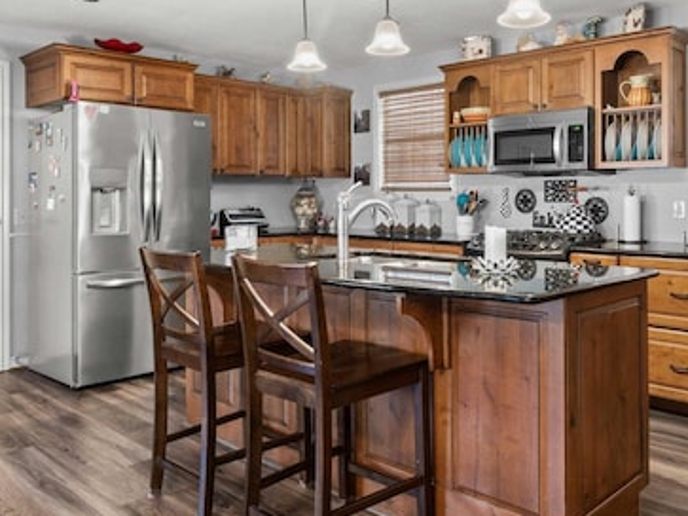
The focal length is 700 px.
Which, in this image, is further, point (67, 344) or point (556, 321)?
point (67, 344)

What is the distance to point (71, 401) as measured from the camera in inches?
177

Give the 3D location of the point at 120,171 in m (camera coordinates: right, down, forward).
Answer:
(-1.48, -0.59, 4.82)

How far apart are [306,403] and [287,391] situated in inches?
3.7

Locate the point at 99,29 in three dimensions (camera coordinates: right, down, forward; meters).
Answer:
(-1.76, -1.67, 5.20)

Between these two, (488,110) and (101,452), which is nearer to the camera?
(101,452)

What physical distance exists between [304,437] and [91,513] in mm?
851

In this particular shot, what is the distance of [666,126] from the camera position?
13.3ft

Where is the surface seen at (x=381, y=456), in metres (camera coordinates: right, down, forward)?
(0.15, 0.76, 2.73)

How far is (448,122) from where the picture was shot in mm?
5265

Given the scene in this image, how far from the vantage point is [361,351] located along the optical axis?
2.54 m

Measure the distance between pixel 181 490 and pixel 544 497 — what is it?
1589mm

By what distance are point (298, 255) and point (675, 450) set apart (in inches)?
80.9

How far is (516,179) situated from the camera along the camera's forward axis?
5.18 metres

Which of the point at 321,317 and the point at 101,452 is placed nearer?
the point at 321,317

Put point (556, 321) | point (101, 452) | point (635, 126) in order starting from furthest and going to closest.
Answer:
1. point (635, 126)
2. point (101, 452)
3. point (556, 321)

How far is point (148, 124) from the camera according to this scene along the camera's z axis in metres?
4.95

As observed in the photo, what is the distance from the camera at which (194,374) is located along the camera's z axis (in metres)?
3.73

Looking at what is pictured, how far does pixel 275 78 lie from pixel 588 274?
4860 mm

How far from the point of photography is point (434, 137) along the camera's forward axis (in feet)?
19.1

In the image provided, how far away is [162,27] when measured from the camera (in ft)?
16.9

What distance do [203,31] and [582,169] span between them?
9.69ft

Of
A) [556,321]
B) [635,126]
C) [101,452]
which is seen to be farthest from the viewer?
[635,126]
